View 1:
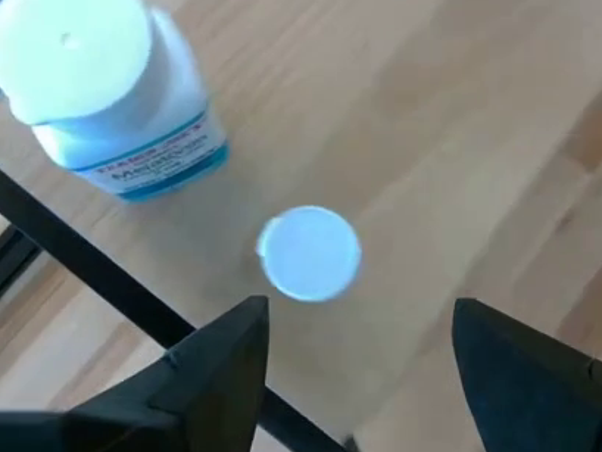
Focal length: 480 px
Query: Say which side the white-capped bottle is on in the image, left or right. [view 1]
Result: Left
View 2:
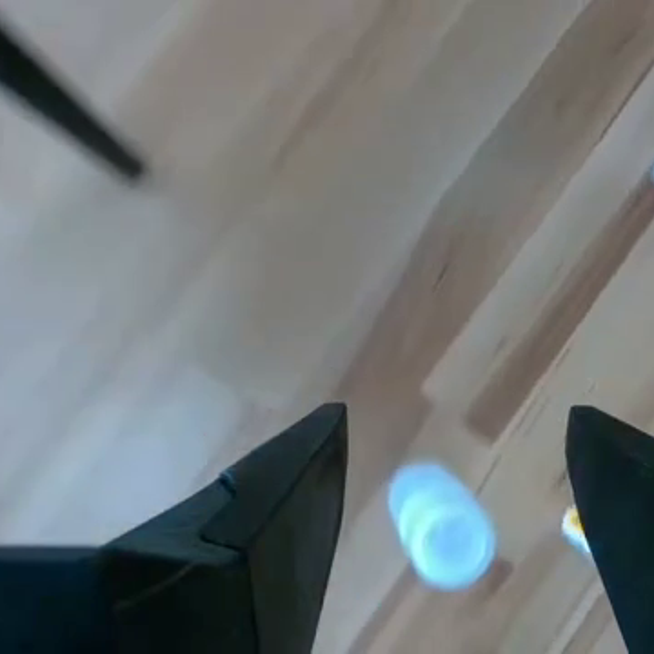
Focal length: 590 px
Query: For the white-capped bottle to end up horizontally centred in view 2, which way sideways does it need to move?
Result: Left
